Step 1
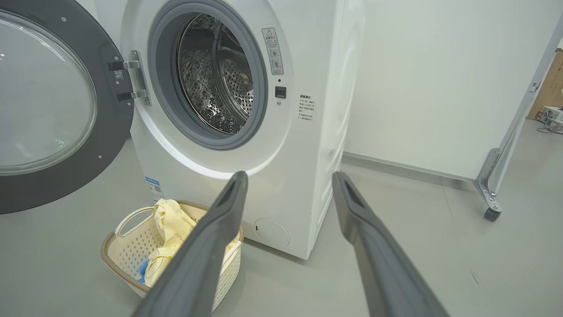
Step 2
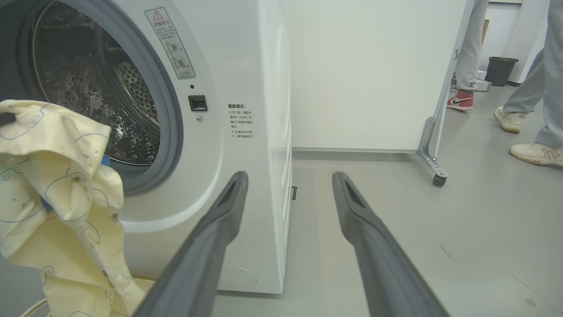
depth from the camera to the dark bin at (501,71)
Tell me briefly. About 215.5 cm.
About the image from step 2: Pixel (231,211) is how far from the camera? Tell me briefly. It's roughly 8.9 cm from the lens.
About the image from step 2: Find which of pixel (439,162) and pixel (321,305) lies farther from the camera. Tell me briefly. Pixel (439,162) is the more distant one.
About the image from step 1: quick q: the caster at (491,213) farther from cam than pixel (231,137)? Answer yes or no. yes
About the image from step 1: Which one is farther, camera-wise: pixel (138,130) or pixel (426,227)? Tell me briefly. Pixel (426,227) is the more distant one.
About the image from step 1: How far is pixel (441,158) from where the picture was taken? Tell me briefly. I'd say 94.0 cm.
